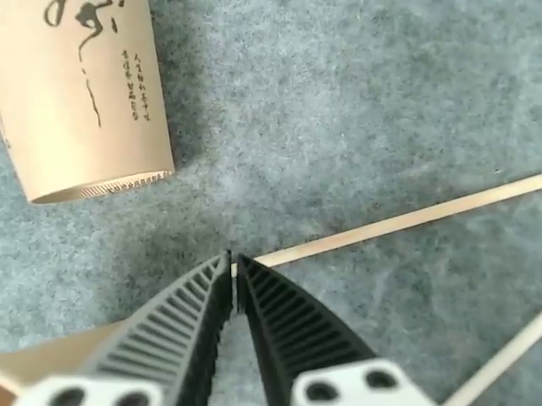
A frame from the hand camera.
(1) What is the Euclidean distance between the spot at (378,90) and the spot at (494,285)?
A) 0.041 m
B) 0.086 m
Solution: B
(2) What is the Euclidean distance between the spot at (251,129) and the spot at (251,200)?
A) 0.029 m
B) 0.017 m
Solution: A
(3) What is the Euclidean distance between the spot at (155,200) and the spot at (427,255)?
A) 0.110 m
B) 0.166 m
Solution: A
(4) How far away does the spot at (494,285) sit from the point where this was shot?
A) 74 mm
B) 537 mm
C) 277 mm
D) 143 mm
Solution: D
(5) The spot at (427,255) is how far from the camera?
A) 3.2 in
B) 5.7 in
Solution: B
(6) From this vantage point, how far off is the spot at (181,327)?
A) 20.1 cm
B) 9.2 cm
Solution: B
